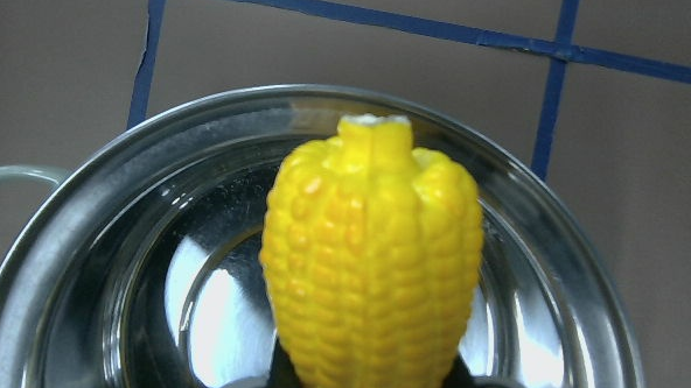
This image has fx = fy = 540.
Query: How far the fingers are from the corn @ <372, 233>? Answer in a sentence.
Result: Measured at the fingertips, my distance to the corn @ <372, 233> is 63 millimetres.
